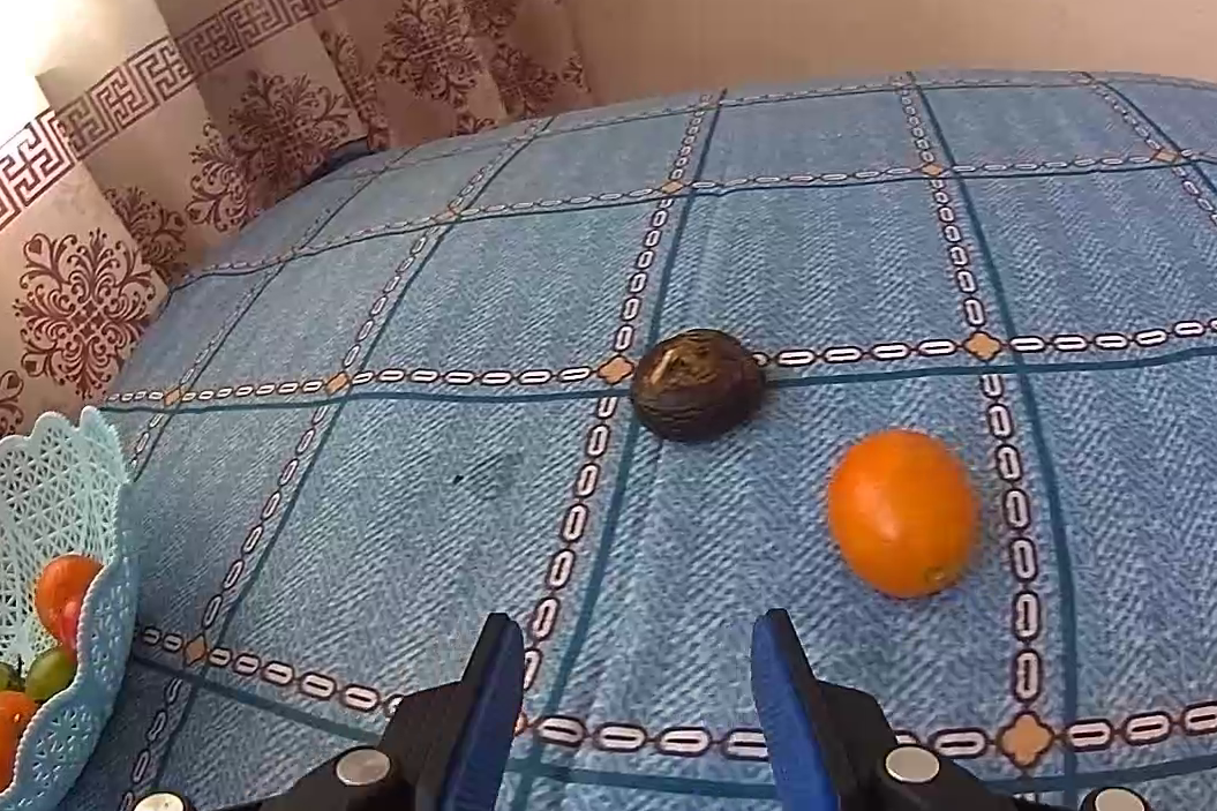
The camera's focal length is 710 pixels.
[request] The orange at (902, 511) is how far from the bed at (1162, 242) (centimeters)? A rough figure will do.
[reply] 18 cm
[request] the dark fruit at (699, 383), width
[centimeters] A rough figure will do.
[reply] 4 cm
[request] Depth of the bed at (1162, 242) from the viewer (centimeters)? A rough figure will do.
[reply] 21 cm
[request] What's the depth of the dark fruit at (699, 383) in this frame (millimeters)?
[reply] 209 mm
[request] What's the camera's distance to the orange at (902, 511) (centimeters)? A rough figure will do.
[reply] 15 cm
